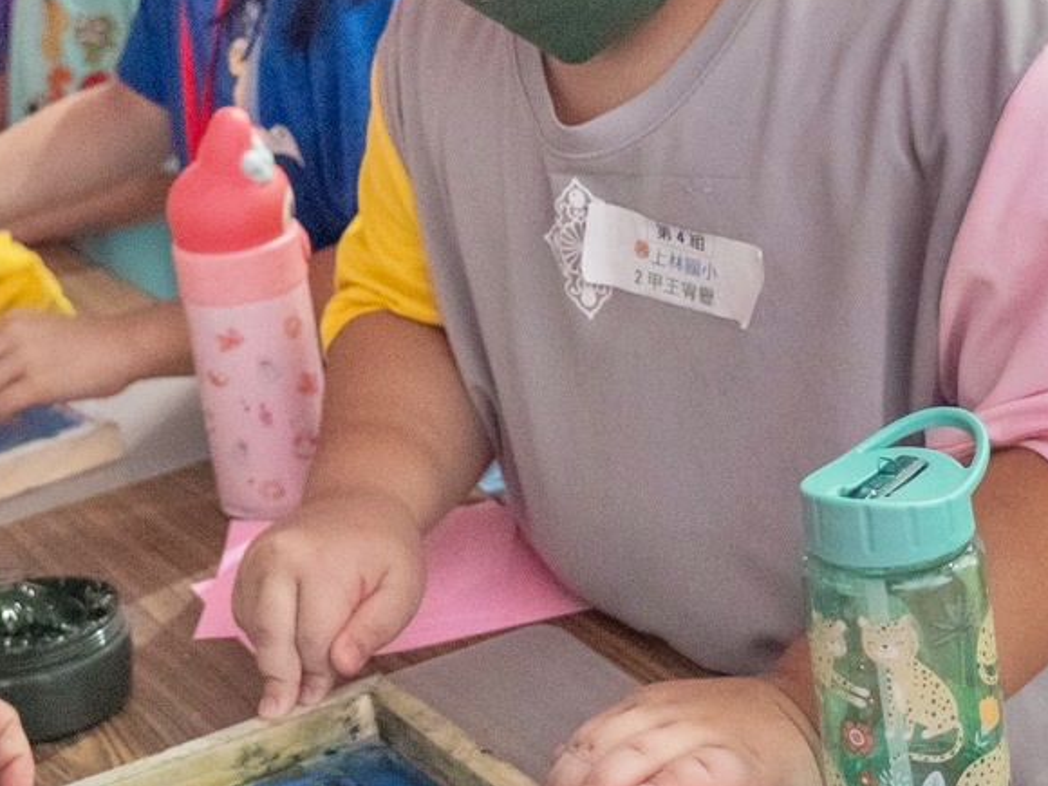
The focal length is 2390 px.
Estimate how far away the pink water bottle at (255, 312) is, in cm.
152.3
